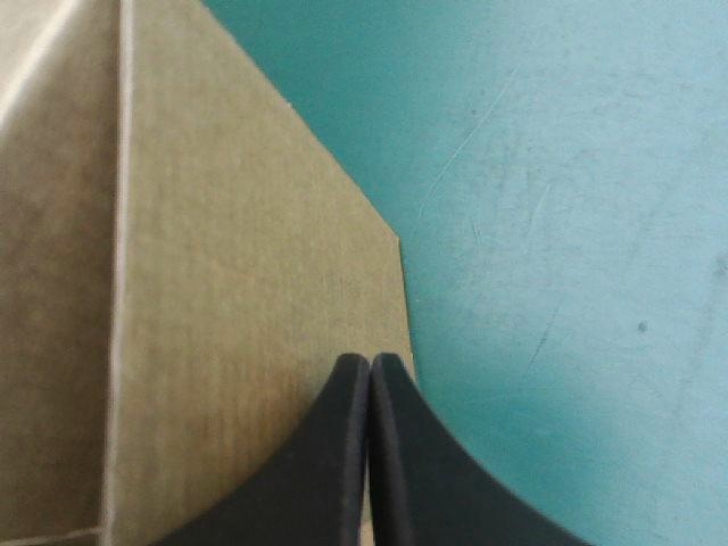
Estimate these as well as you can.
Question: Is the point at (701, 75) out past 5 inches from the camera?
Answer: Yes

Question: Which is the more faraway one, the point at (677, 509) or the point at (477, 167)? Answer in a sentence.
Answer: It's the point at (477, 167).

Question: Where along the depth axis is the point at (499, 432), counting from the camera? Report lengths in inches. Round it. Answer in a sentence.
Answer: It's about 9 inches away.

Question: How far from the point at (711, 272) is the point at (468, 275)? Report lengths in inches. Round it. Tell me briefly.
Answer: Looks like 4 inches.

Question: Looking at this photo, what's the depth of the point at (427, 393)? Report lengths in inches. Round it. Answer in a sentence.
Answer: It's roughly 9 inches from the lens.

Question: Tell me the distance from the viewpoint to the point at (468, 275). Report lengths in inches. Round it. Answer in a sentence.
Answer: Its depth is about 10 inches.

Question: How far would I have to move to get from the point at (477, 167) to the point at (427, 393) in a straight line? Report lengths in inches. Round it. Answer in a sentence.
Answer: My estimate is 4 inches.

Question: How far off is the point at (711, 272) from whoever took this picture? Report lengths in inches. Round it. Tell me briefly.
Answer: Looks like 9 inches.

